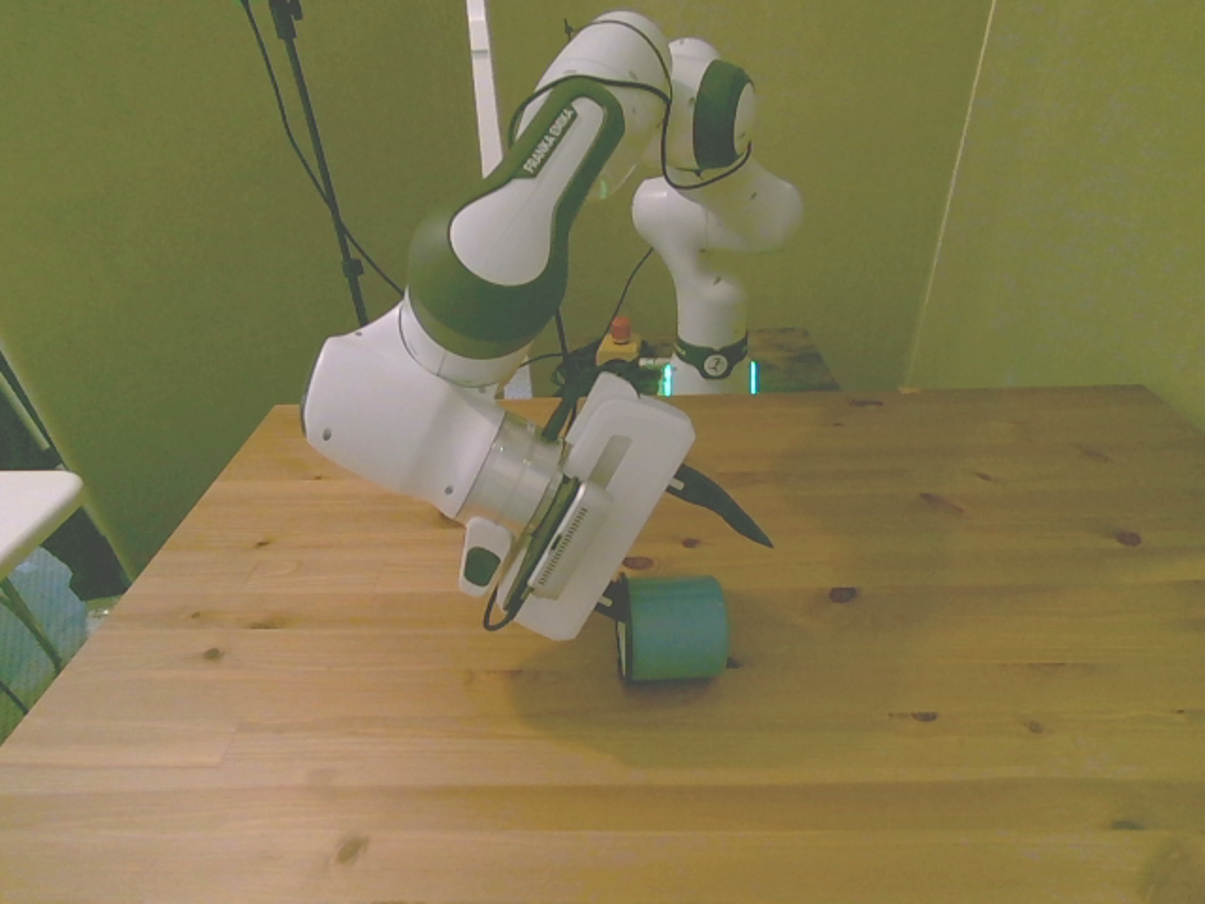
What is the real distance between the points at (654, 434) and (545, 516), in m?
0.096
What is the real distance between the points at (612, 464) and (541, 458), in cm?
5.2
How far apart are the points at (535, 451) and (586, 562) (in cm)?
9.7
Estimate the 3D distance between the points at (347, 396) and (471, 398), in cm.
8.5
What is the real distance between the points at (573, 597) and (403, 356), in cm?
21.5
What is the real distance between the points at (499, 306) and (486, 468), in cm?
11.0
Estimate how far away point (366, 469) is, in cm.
49.3
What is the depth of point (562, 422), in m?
0.520
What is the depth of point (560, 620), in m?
0.561
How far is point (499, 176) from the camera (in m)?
0.481
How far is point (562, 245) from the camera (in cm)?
47.7
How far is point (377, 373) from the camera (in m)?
0.483
